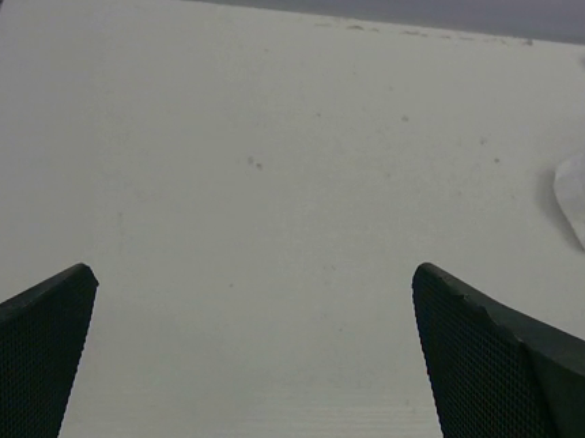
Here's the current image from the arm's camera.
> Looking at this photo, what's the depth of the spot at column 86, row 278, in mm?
138 mm.
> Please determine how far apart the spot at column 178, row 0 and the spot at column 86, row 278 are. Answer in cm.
59.0 cm.
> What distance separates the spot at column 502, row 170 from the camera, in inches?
22.8 in.
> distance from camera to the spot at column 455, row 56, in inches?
26.1 in.
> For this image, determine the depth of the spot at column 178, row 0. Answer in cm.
64.8 cm.
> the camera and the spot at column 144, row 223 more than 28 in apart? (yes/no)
No.
